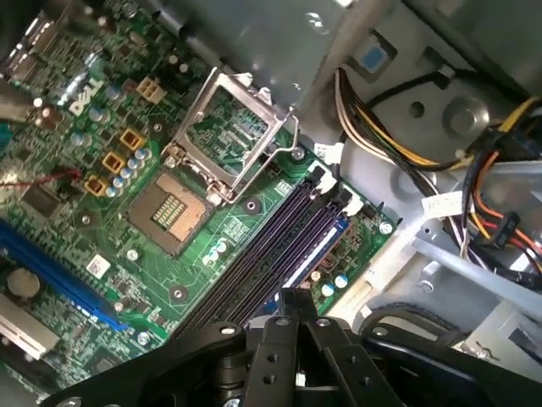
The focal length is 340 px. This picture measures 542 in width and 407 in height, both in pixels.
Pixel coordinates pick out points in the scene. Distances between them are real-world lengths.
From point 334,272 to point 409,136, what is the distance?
10.0 cm

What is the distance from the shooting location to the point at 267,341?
0.101m

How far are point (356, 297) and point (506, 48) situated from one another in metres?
0.172

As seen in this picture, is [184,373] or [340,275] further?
[340,275]

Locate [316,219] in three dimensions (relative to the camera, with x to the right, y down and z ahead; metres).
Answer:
(0.027, 0.007, 0.205)

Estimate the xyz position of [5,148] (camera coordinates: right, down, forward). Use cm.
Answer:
(-16.7, -3.7, 20.8)

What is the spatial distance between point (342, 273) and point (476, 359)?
122 millimetres

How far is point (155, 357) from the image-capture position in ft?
0.306

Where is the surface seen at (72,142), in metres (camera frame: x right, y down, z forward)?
(-0.124, -0.040, 0.207)

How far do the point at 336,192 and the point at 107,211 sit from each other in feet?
0.472

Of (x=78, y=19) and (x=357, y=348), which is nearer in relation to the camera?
(x=357, y=348)

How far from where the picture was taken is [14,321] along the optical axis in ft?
0.686

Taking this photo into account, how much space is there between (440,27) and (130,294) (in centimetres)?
25.9

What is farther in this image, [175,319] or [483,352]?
[175,319]

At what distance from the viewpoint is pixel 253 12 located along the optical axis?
0.101 m

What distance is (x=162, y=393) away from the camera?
8.8 centimetres

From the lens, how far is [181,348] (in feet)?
0.323

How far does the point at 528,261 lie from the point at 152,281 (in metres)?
0.244

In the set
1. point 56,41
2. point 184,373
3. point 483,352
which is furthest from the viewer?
point 56,41

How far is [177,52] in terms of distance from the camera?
20.0cm

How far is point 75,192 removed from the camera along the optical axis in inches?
8.27

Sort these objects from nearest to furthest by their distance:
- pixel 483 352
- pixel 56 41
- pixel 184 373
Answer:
pixel 184 373, pixel 483 352, pixel 56 41

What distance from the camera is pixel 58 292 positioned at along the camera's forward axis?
0.218 metres
